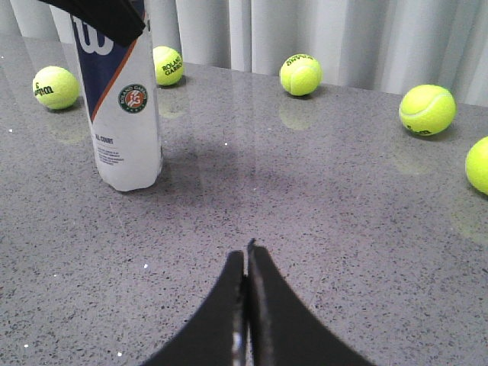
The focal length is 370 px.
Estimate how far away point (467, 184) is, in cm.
42.8
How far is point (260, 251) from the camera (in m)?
0.109
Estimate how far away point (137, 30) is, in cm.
31.2
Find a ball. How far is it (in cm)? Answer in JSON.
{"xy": [428, 107], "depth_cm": 48.3}
